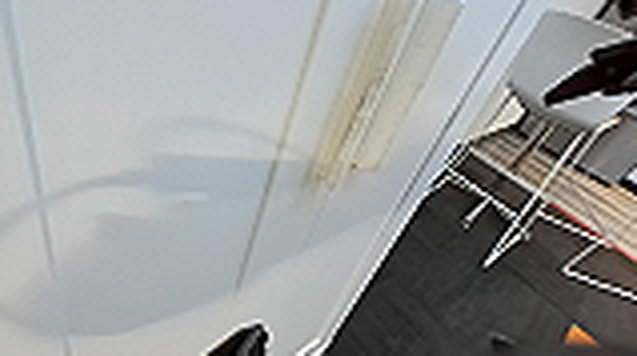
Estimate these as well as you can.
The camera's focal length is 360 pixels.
Camera distance of the white chair at (566, 62)? Measure in m.
Maybe 1.48 metres.
How far away from the viewer does the spot at (198, 298) sit? Measure in m.
I'd say 0.44 metres.
Going by depth from the camera, is the spot at (6, 170) the nearer one relative to the spot at (398, 70)?
yes
Need the farther of the spot at (558, 242) and the spot at (562, 70) from the camera.
The spot at (558, 242), by depth.
